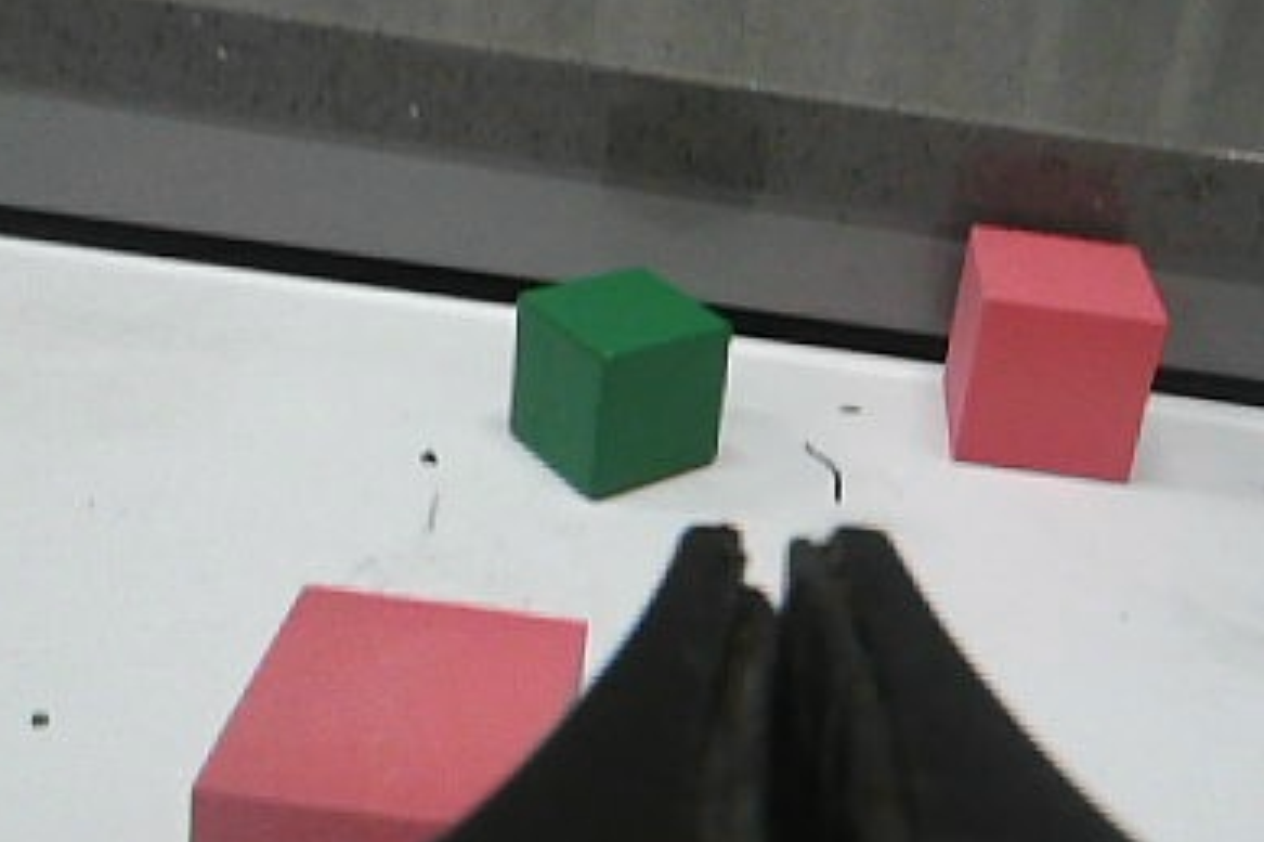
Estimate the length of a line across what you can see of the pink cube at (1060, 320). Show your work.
Physical size ≈ 8.2 cm
Edge pixels: (1040, 470), (1071, 239)
Size in pixels = √((1071 - 1040)² + (470 - 239)²) = 233 px
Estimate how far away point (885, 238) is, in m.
0.579
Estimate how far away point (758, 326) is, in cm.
59.9
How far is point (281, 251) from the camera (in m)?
0.592
